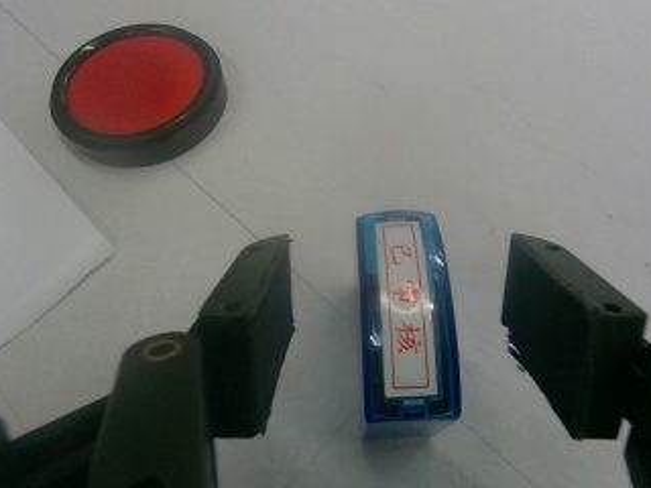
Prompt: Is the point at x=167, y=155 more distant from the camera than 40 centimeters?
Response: no

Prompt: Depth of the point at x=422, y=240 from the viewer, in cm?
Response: about 9.7 centimeters

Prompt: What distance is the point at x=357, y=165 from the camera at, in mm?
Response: about 175 millimeters

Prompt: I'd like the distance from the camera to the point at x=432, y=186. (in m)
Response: about 0.168 meters

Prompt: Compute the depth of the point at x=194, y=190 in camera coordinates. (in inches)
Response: about 6.9 inches

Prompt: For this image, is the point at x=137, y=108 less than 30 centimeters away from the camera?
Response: yes

